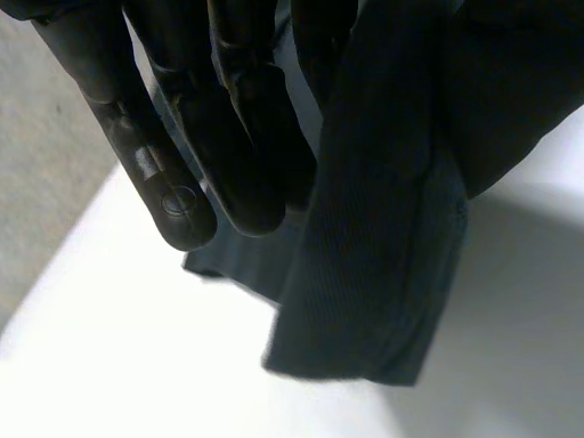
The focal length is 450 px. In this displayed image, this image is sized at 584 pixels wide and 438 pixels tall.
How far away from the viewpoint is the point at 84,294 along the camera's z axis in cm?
49.1

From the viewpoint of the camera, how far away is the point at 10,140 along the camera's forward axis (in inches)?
23.39

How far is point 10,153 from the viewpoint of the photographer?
1.961ft

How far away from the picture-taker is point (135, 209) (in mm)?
515

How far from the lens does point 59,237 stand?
65.5cm

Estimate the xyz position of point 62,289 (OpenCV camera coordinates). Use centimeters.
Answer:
(-28.5, 8.7, 55.7)

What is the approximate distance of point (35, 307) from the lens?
59.6cm

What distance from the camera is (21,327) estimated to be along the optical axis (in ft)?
1.953

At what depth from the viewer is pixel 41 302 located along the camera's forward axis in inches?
23.00

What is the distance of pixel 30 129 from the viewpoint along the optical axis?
60.0 centimetres
